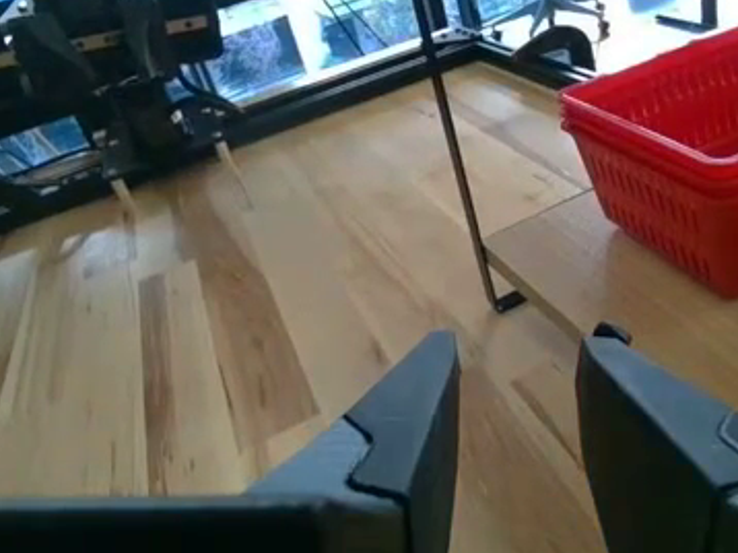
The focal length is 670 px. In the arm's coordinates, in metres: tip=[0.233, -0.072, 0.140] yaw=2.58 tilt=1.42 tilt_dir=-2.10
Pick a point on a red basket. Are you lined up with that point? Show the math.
Red basket: pixel (689, 211)
Going straight down, the gripper lands: below the image
Offset right in the image ≈ 0.070 m
Offset up in the image ≈ 0.152 m
Image right, in the arm's axes = (cos(yaw), sin(yaw)) = (cos(2.58), sin(2.58)) = (-0.846, 0.533)
Image up, in the arm's axes = (-sin(yaw), cos(yaw)) = (-0.533, -0.846)
Move = offset right × image right + offset up × image up = 0.070 × (-0.846, 0.533) + 0.152 × (-0.533, -0.846) = (-0.140, -0.091) m
New position = tip + move = (0.233, -0.072) + (-0.140, -0.091) = (0.093, -0.163) m
Length of the move = √((-0.140)² + (-0.091)²) = 0.167 m
Lined up (within 0.02 m)? 0.167 ≥ 0.02, so no
